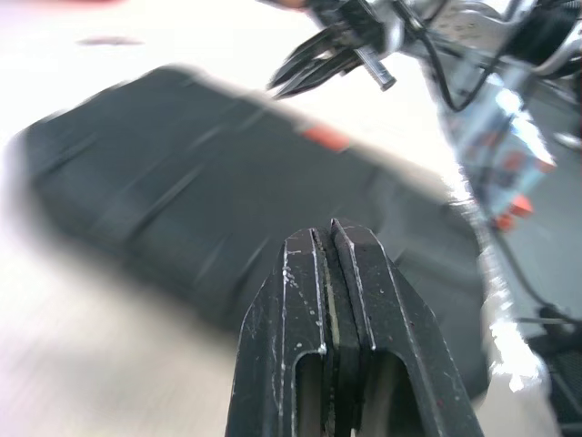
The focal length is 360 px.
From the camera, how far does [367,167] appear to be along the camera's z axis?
0.957 feet

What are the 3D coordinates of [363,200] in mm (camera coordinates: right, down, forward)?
(52, -14, 259)

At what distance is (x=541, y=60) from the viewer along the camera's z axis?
0.298 m

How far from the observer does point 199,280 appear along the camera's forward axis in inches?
6.96

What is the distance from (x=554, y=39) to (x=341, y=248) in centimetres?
33.0

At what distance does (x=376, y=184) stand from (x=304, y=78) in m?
0.102

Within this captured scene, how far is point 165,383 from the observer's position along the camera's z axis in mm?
158

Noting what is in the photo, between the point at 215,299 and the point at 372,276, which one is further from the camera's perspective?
the point at 215,299

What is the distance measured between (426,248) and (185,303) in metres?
0.168

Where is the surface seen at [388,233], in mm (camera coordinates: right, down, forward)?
(67, 9, 248)

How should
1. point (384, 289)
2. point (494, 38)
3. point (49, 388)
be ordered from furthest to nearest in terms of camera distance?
point (494, 38)
point (49, 388)
point (384, 289)

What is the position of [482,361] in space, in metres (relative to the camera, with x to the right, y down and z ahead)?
(0.113, 0.084, 0.211)

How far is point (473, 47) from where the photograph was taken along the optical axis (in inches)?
12.50

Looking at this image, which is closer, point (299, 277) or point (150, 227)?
point (299, 277)

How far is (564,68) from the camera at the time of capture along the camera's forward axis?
0.297 metres

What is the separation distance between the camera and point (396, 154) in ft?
1.100

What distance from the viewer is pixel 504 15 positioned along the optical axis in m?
0.297

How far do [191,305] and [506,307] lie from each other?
213mm

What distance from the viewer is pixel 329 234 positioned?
93 mm

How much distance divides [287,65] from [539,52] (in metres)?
0.210

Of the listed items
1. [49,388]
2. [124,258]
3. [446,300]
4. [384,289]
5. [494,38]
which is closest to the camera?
[384,289]

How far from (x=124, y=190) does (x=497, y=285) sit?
25.7cm

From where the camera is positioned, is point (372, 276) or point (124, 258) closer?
point (372, 276)
